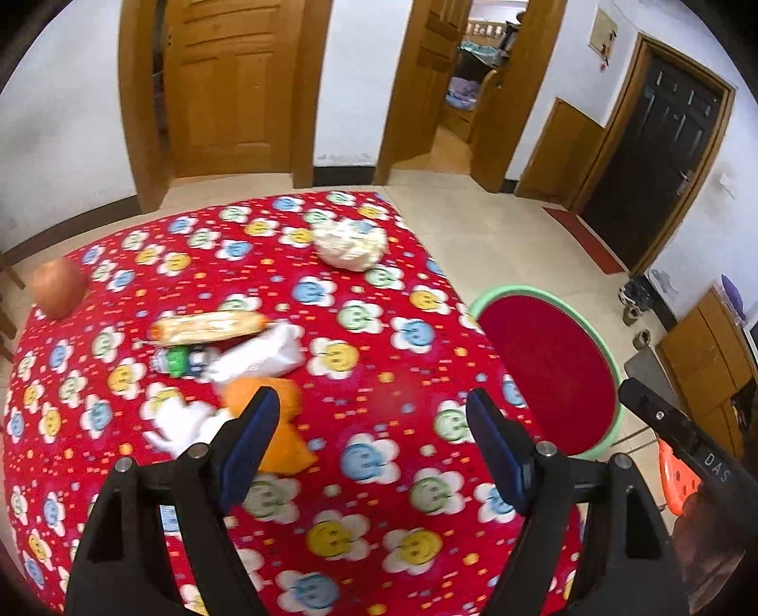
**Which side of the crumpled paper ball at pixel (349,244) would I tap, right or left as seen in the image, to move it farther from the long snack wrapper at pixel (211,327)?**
left

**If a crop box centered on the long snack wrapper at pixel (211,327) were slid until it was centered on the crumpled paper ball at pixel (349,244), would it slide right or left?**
right

